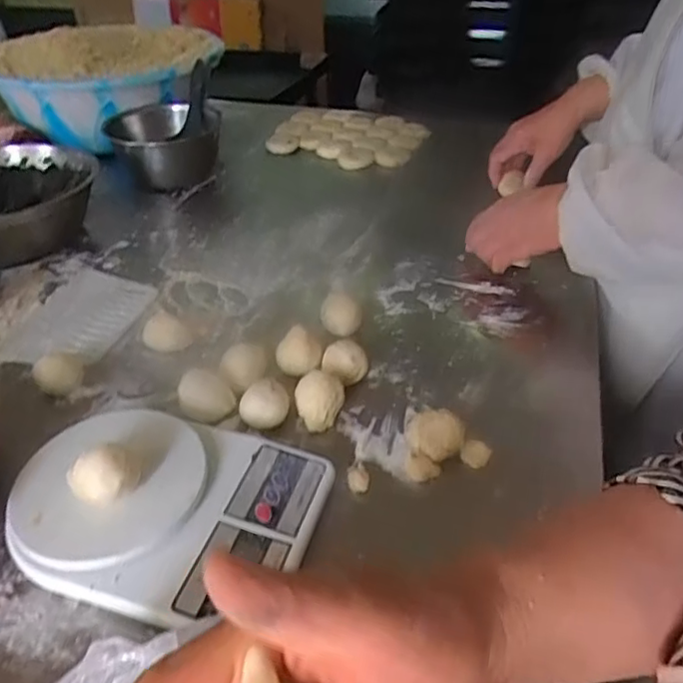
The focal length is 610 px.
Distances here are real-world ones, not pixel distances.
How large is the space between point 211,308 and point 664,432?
518 mm

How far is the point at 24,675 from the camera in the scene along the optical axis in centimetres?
36.8

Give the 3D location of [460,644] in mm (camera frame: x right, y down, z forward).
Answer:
(41, 104, 210)

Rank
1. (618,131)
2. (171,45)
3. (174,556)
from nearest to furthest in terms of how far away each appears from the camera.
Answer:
1. (174,556)
2. (618,131)
3. (171,45)

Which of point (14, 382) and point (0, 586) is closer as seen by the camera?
point (0, 586)

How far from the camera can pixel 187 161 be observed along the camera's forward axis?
931 millimetres

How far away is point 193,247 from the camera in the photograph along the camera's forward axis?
789 mm

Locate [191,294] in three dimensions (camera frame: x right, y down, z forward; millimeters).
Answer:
(-171, -54, 693)

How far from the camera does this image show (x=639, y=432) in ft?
2.218

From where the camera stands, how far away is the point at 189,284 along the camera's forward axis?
708mm

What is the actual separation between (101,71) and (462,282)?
2.294ft

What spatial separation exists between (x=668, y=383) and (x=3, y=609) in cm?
62.8

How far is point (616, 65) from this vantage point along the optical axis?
2.425 feet

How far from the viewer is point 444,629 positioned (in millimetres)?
208

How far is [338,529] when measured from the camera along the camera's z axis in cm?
44.7

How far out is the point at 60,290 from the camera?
70.2 cm

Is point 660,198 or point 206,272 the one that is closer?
point 660,198

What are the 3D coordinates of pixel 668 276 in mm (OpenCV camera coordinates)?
(290, -58, 541)

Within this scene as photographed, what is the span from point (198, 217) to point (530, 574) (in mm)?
729

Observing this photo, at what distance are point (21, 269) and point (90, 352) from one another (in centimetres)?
21.1

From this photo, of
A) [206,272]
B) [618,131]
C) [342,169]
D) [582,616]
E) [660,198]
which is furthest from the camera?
[342,169]

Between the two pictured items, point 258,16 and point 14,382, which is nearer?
point 14,382

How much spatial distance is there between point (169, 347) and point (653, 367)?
496 millimetres
